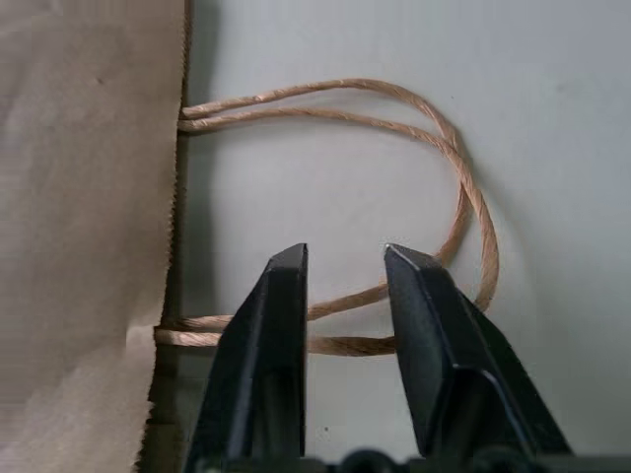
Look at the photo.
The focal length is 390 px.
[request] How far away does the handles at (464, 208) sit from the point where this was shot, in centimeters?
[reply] It's roughly 12.1 centimeters from the lens.
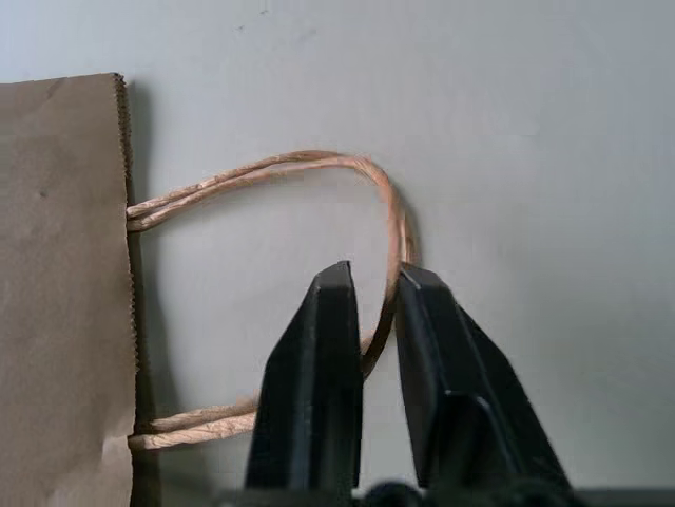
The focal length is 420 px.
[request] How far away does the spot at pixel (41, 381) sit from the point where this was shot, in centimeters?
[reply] It's roughly 11.7 centimeters from the lens.
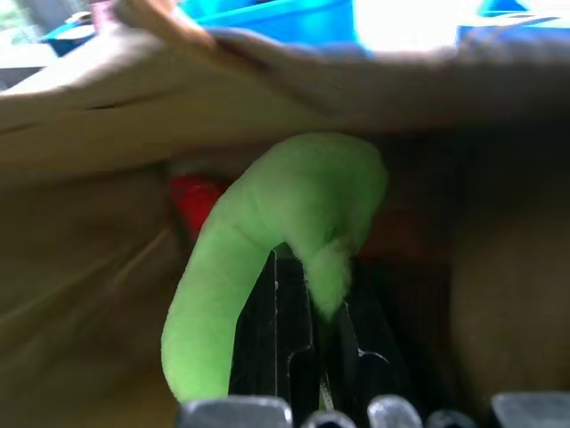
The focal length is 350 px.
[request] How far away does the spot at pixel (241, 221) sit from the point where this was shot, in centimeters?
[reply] It's roughly 10.1 centimeters from the lens.
